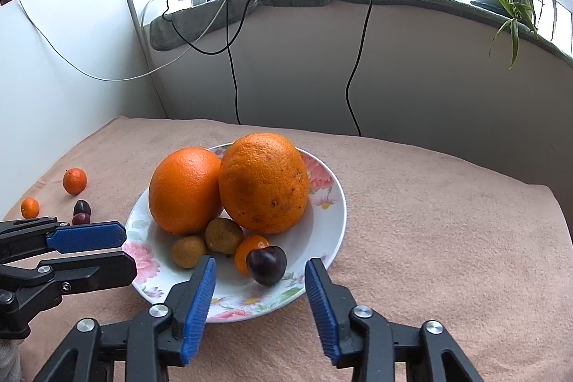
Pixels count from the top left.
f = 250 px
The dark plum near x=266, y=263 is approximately 2 cm in width.
